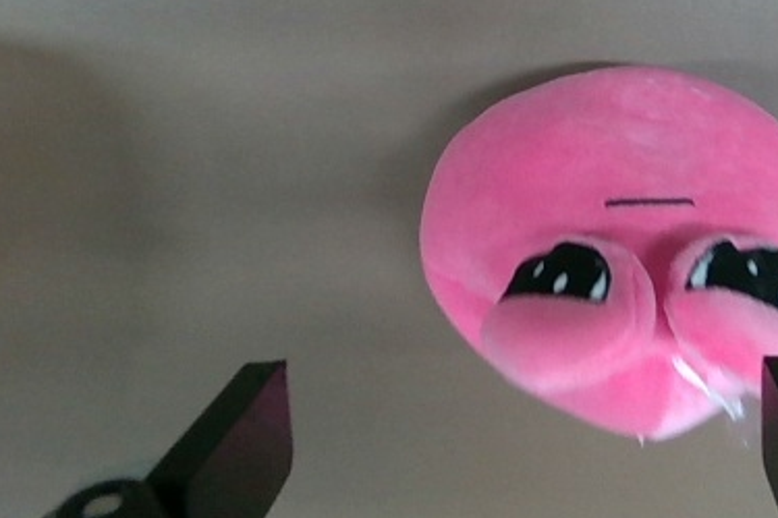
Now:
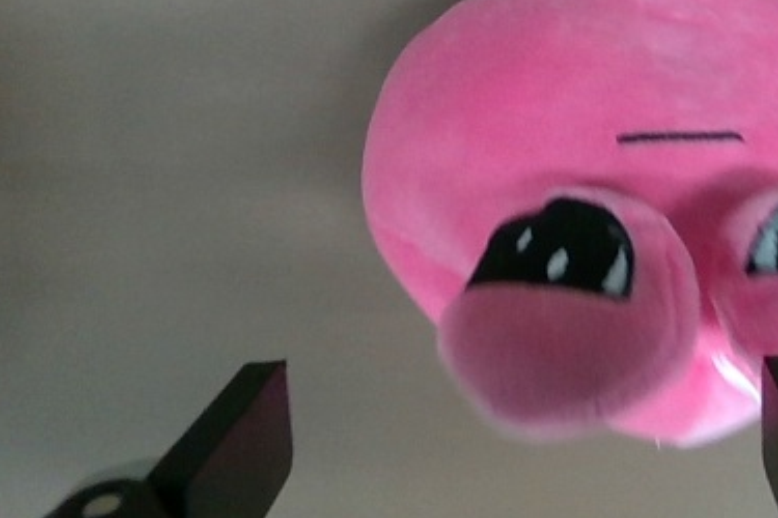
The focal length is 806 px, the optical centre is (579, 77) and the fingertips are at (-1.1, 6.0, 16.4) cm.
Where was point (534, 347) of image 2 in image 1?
[543, 333]
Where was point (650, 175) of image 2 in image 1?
[627, 227]
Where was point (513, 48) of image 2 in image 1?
[532, 139]
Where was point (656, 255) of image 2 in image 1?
[625, 277]
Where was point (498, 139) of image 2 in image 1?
[522, 204]
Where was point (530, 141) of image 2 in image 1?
[543, 206]
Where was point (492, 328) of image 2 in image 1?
[514, 324]
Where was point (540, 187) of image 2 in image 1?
[550, 237]
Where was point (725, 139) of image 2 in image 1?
[681, 203]
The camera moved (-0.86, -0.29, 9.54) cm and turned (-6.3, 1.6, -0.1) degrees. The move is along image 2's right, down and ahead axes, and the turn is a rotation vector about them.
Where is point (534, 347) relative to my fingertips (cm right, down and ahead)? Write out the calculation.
In image 1: (543, 333)
Lens distortion: small
With the camera's turn undone = (543, 333) rotated by (6.3, -1.6, 0.1) degrees = (521, 239)
Disparity in y = 239 − 347 = -108 px
Pixels from centre = 239 − 77 = 162 px
Depth = (focal length × move down − pixels from centre × move ahead) / disparity = (806 × (-0.29) − 162 × 9.54) / (-108) = (-233.74 − 1545.48) / (-108) = -1779.22 / (-108) = 16.5 cm
Right of the camera = (x − centre x) × depth / focal length = (534 − 579) × 16.5 / 806 = -0.9 cm
Down from the camera = (y − centre y) × depth / focal length = (347 − 77) × 16.5 / 806 = 5.5 cm
From the fingertips = (right, down, depth) − fingertips = (-0.9, 5.5, 16.5) − (-1.1, 6.0, 16.4) = (0.2, -0.5, 0.1) cm
Between the fingers? yes
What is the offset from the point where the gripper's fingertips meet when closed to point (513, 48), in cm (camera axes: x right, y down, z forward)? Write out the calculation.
In image 1: (532, 139)
Lens distortion: small
With the camera's turn undone = (532, 139) rotated by (6.3, -1.6, 0.1) degrees = (509, 50)
Disparity in x = 509 − 513 = -4 px, too small to triangulate
Depth by eye ≈ 24.3 cm
Right of the camera = (x − centre x) × depth / focal length = (513 − 579) × 24.3 / 806 = -2.0 cm
Down from the camera = (y − centre y) × depth / focal length = (48 − 77) × 24.3 / 806 = -0.9 cm
From the fingertips = (right, down, depth) − fingertips = (-2.0, -0.9, 24.3) − (-1.1, 6.0, 16.4) = (-0.9, -6.9, 7.9) cm
Between the fingers? no
